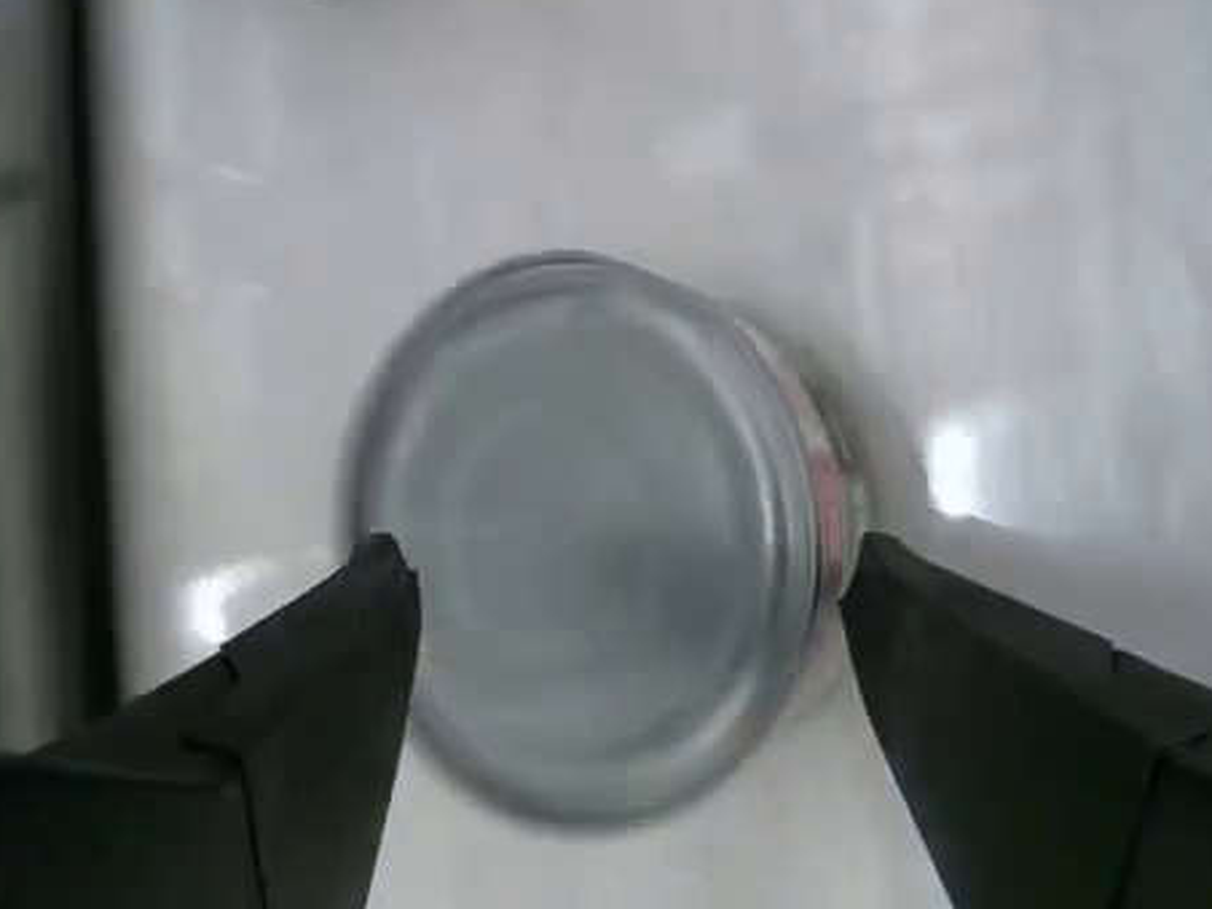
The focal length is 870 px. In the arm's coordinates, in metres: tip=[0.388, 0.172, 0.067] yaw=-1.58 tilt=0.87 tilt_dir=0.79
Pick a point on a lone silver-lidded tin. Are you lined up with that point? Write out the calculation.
Lone silver-lidded tin: at (596, 561)
Going straight down, the gripper lands at: (675, 587)
Offset right in the image ≈ -0.012 m
Offset up in the image ≈ 0.004 m
Image right, in the arm's axes = (cos(yaw), sin(yaw)) = (cos(-1.58), sin(-1.58)) = (-0.009, -1.000)
Image up, in the arm's axes = (-sin(yaw), cos(yaw)) = (1.000, -0.009)
Move = offset right × image right + offset up × image up = -0.012 × (-0.009, -1.000) + 0.004 × (1.000, -0.009) = (0.004, 0.012) m
Goal = tip + move = (0.388, 0.172) + (0.004, 0.012) = (0.392, 0.184) m
Distance to move = √(0.004² + 0.012²) = 0.013 m
Lined up (within 0.02 m)? 0.013 < 0.02, so yes
